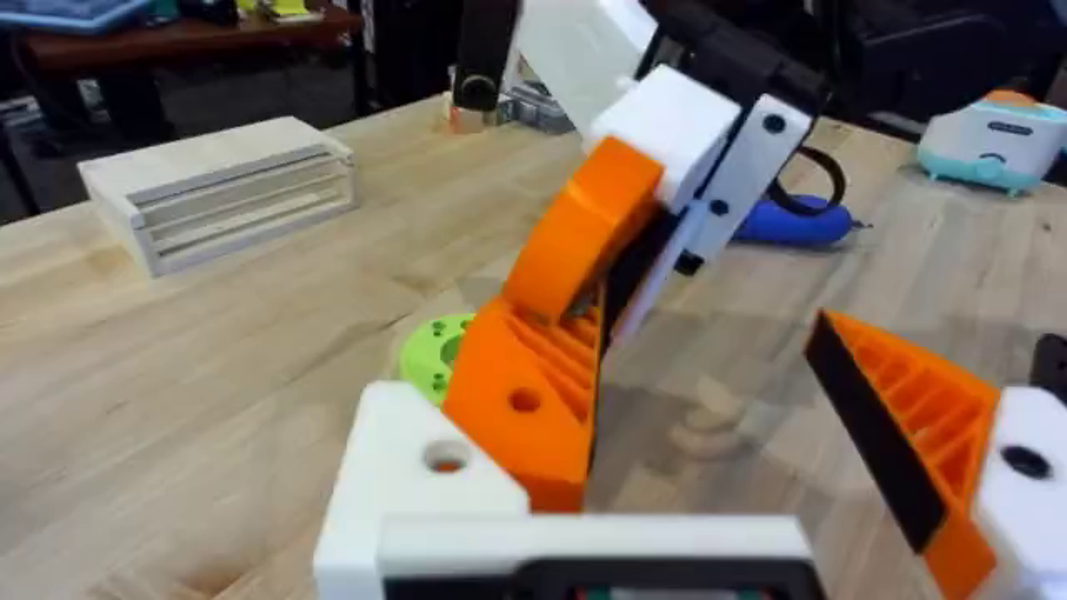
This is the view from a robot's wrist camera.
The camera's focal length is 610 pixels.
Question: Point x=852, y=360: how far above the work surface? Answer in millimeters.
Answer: 206

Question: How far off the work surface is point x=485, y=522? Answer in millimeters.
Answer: 220

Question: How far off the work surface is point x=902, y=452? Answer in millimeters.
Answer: 207

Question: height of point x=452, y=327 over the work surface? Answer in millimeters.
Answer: 20

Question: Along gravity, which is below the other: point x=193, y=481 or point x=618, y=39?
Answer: point x=193, y=481

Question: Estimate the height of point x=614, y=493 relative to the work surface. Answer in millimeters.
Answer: 0

